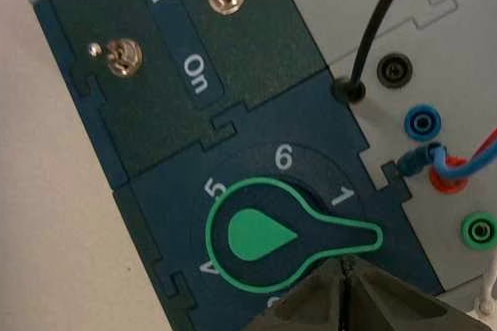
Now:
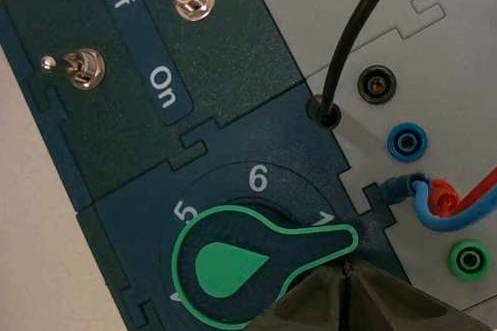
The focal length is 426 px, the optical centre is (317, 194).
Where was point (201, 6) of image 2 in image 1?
[232, 0]
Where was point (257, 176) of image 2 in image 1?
[283, 156]
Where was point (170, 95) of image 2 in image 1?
[202, 81]
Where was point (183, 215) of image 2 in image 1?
[213, 192]
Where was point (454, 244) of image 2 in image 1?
[466, 216]
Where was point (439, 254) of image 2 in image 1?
[452, 226]
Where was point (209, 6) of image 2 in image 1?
[239, 0]
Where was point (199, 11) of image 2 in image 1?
[230, 5]
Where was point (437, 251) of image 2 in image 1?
[450, 223]
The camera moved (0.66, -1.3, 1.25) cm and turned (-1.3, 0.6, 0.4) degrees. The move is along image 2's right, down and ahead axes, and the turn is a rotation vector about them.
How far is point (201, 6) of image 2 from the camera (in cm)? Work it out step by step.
In image 1: (232, 0)
Lens distortion: small
Without the rotation = (232, 0) rotated by (1.3, -0.6, -0.4) degrees = (225, -12)
Shift in x = 225 - 201 = 24 px
Pixels from centre = 225 - 317 = -92 px
Depth = (focal length * move right - pixels from centre * move ahead) / shift = (426 * 0.66 - (-92) * 1.25) / 24 = (281.16 - (-115)) / 24 = 396.16 / 24 = 16.5 cm
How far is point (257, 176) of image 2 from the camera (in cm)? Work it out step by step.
In image 1: (283, 156)
Lens distortion: small
Without the rotation = (283, 156) rotated by (1.3, -0.6, -0.4) degrees = (278, 146)
Shift in y = 146 - 176 = -30 px
Pixels from centre = 146 - 194 = -48 px
Depth = (focal length * move down - pixels from centre * move ahead) / shift = (426 * (-1.3) - (-48) * 1.25) / (-30) = (-553.8 - (-60)) / (-30) = -493.8 / (-30) = 16.5 cm
